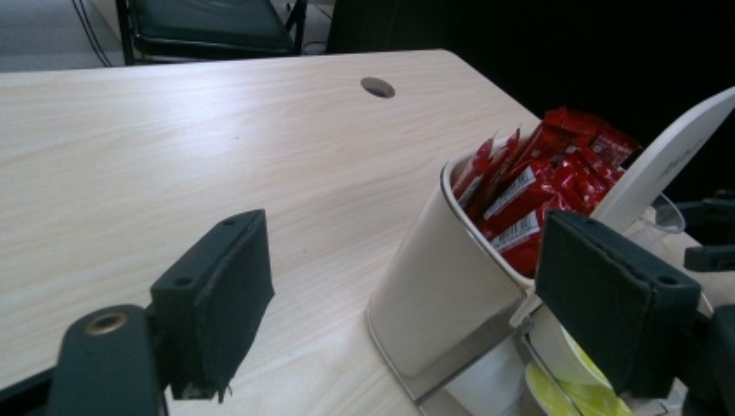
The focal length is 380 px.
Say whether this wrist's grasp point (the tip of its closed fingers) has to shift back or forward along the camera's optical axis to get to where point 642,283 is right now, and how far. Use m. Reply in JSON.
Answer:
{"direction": "back", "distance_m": 0.054}

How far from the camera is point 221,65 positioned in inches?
16.99

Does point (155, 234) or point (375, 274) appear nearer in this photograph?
point (155, 234)

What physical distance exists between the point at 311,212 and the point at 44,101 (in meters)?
0.243

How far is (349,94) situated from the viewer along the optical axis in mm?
475

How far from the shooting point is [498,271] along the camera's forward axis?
0.517 feet

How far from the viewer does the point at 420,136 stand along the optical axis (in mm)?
462

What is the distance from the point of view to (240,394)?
0.217 metres

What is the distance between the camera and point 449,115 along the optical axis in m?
0.522

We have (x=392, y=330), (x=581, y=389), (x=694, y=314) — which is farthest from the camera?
(x=392, y=330)

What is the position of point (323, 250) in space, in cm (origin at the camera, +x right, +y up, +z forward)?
(-3.6, -3.4, 30.3)

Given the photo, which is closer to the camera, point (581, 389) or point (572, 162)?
point (581, 389)

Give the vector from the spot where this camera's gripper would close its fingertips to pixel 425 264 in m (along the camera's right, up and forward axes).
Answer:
(0.021, -0.022, 0.086)

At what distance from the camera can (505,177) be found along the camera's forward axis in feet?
0.671

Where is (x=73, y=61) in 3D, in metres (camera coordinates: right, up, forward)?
(-0.930, 0.465, 1.180)

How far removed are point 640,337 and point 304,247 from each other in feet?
0.842

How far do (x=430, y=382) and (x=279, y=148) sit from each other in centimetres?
25.0

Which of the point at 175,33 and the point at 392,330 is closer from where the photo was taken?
the point at 392,330

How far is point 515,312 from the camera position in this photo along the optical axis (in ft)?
0.512

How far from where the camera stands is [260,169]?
0.340m

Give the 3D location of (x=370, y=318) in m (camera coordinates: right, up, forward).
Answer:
(0.002, -0.077, 0.265)

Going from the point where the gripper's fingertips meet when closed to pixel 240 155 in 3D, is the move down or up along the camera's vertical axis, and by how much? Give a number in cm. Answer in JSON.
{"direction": "up", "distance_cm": 5.6}

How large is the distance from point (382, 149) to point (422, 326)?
0.244 metres

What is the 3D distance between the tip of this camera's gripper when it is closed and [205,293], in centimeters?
6.2

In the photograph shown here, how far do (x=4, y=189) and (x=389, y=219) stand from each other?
0.933ft

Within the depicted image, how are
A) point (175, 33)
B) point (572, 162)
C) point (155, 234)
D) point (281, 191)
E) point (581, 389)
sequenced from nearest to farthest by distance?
point (581, 389) < point (572, 162) < point (155, 234) < point (281, 191) < point (175, 33)

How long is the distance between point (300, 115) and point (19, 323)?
0.291 metres
